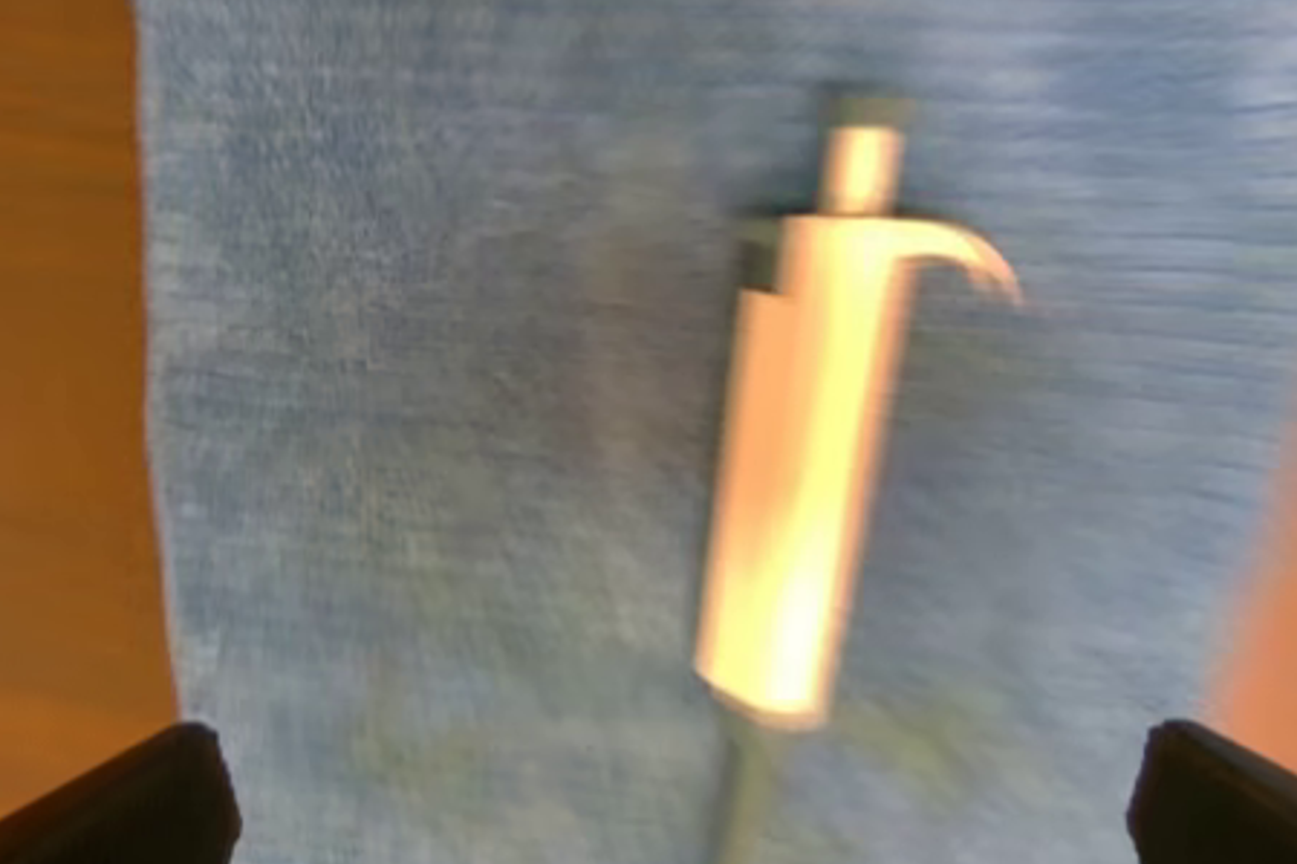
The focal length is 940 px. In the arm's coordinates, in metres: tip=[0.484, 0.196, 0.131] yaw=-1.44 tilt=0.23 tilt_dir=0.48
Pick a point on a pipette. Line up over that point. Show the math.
Pipette: pixel (795, 492)
Going straight down, the gripper lands at: (741, 454)
Offset right in the image ~ 0.013 m
Offset up in the image ~ -0.007 m
Image right, in the arm's axes = (cos(yaw), sin(yaw)) = (cos(-1.44), sin(-1.44)) = (0.130, -0.991)
Image up, in the arm's axes = (-sin(yaw), cos(yaw)) = (0.991, 0.130)
Move = offset right * image right + offset up * image up = 0.013 * (0.130, -0.991) + (-0.007) * (0.991, 0.130) = (-0.005, -0.014) m
Goal = tip + move = (0.484, 0.196) + (-0.005, -0.014) = (0.479, 0.182) m
Distance to move = sqrt((-0.005)**2 + (-0.014)**2) = 0.015 m
Already lined up (within 0.02 m)? 0.015 < 0.02, so yes
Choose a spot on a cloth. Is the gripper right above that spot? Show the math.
Cloth: pixel (391, 348)
Going straight down, the gripper lands at: (741, 454)
Offset right in the image ~ -0.088 m
Offset up in the image ~ 0.022 m
Image right, in the arm's axes = (cos(yaw), sin(yaw)) = (cos(-1.44), sin(-1.44)) = (0.130, -0.991)
Image up, in the arm's axes = (-sin(yaw), cos(yaw)) = (0.991, 0.130)
Move = offset right * image right + offset up * image up = -0.088 * (0.130, -0.991) + 0.022 * (0.991, 0.130) = (0.010, 0.090) m
Goal = tip + move = (0.484, 0.196) + (0.010, 0.090) = (0.494, 0.286) m
Distance to move = sqrt(0.010**2 + 0.090**2) = 0.091 m
Lined up (within 0.02 m)? 0.091 >= 0.02, so no
